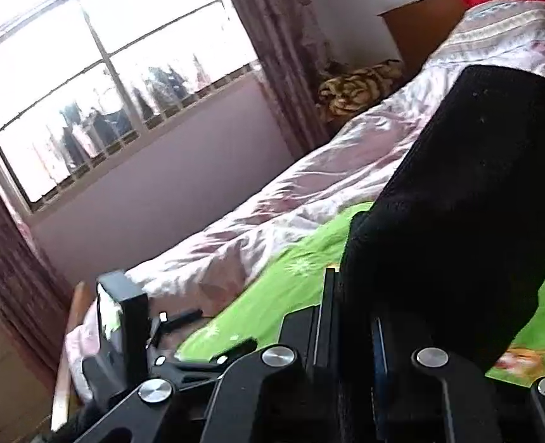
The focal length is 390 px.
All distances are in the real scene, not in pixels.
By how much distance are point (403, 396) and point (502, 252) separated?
7.1 centimetres

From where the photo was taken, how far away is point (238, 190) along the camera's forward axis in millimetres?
2334

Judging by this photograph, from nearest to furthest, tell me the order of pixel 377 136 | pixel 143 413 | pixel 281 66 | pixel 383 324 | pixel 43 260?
pixel 143 413 → pixel 383 324 → pixel 377 136 → pixel 43 260 → pixel 281 66

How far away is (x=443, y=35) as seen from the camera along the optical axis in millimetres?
1613

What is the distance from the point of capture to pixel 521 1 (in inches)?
36.60

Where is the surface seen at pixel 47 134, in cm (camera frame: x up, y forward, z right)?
(45.8, 196.9, -132.4)

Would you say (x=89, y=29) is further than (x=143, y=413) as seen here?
Yes

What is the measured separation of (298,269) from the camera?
610 millimetres

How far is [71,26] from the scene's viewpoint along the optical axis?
6.152ft

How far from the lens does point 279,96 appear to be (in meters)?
2.157

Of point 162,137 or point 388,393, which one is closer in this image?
point 388,393

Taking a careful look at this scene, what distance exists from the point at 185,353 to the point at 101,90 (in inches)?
73.87

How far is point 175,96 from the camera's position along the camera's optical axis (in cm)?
220.9

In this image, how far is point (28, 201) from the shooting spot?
1979 millimetres

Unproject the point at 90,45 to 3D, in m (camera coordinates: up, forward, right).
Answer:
(0.964, 1.947, -1.099)

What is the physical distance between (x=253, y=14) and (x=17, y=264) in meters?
1.876

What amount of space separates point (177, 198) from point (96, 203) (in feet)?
1.581

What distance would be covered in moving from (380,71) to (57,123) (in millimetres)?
1879

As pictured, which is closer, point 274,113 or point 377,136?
point 377,136

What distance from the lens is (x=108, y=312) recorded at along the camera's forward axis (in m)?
0.337

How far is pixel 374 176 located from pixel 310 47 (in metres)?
1.547

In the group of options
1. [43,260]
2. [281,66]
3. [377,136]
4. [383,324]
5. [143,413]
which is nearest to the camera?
[143,413]

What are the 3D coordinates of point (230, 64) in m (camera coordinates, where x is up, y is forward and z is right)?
(0.949, 2.290, -0.280)
